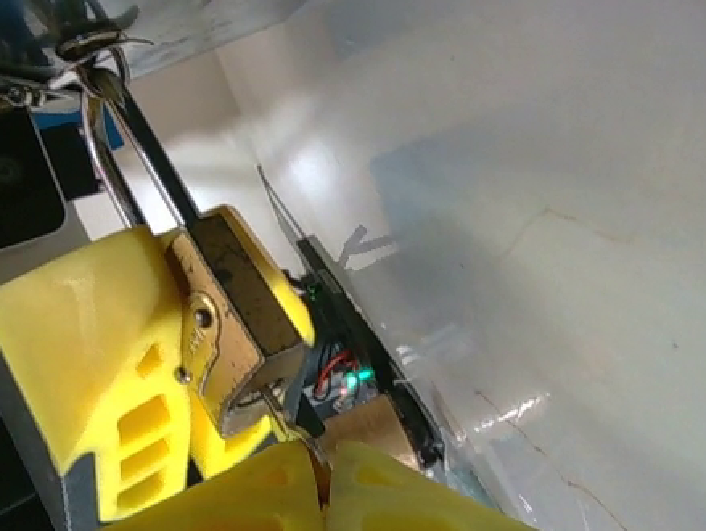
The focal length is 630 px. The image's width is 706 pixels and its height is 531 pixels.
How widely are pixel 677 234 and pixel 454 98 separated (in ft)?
0.173

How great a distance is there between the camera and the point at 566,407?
4.93 inches

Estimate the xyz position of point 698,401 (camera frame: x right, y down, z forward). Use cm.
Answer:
(4.3, 1.7, 8.1)

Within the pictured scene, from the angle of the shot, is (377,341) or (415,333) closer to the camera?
(415,333)

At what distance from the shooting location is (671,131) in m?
0.065

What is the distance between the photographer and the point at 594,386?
0.109 meters

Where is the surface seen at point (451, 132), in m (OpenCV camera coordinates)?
(0.019, -0.025, 0.122)

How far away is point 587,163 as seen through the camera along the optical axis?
0.268 ft

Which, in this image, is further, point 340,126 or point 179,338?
point 340,126

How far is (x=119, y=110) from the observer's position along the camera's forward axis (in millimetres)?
111

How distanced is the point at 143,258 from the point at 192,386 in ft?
0.082

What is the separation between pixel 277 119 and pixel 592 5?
0.319 metres

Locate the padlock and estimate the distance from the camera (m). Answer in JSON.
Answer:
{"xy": [235, 324], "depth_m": 0.090}

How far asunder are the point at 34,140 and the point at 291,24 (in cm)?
9.5

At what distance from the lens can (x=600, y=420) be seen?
11.3cm

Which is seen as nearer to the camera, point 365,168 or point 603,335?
point 603,335

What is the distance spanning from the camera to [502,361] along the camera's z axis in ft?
0.500

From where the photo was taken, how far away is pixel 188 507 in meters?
0.072
